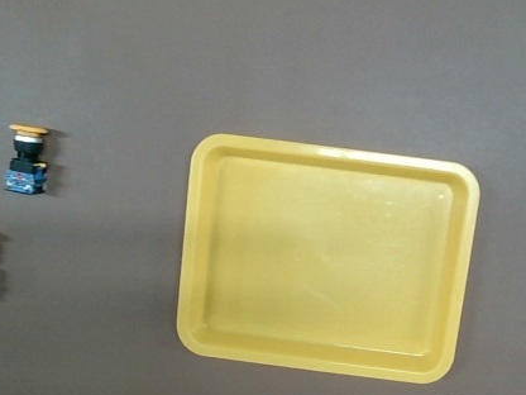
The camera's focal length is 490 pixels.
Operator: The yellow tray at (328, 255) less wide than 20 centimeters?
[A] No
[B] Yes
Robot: A
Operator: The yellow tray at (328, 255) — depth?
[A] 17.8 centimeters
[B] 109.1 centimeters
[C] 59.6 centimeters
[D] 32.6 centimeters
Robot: C
